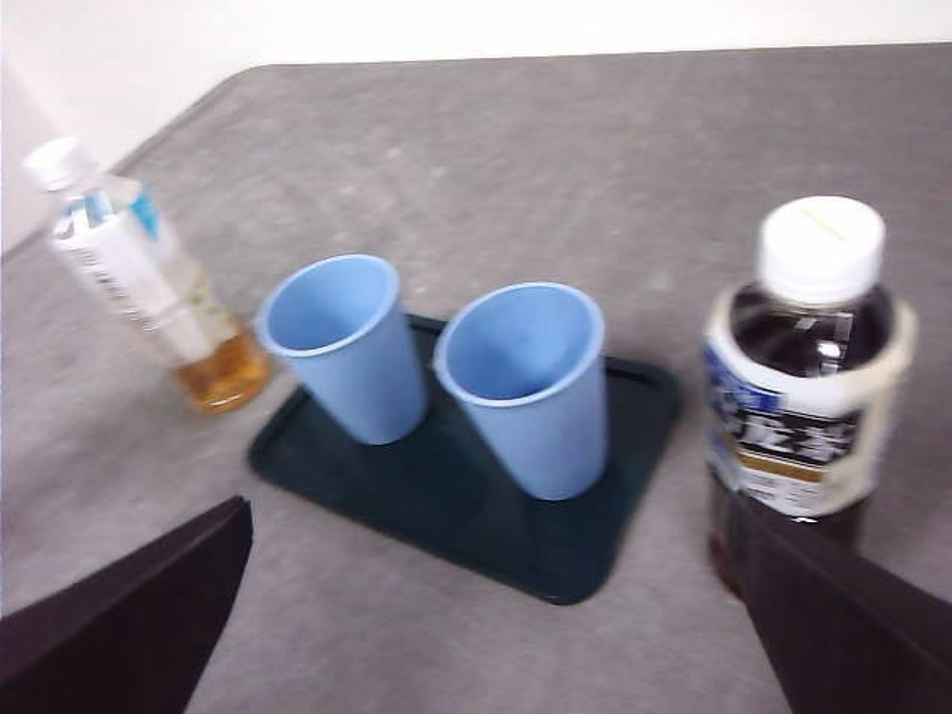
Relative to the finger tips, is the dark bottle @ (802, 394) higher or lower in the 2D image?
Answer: higher
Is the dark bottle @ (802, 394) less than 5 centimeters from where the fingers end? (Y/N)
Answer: N
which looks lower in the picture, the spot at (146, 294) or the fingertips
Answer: the fingertips
